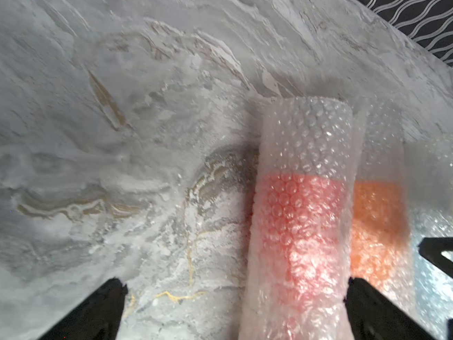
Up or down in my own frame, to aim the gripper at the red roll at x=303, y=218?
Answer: Down
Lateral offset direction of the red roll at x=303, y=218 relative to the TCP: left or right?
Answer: Right
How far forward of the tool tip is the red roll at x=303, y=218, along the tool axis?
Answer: 8.7cm
